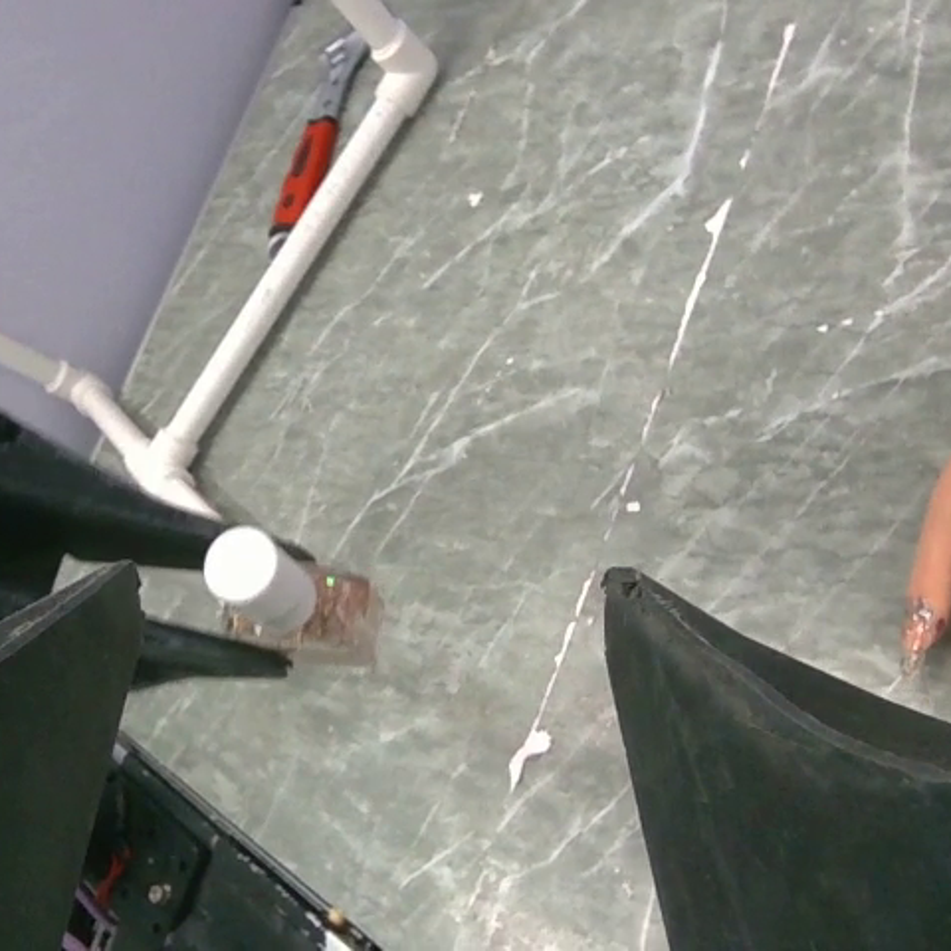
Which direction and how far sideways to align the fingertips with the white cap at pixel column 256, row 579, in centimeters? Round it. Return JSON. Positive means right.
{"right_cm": -2}
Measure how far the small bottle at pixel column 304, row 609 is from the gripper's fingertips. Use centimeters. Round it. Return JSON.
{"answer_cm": 5}
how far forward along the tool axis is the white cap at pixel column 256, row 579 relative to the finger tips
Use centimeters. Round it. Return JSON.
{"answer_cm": 1}
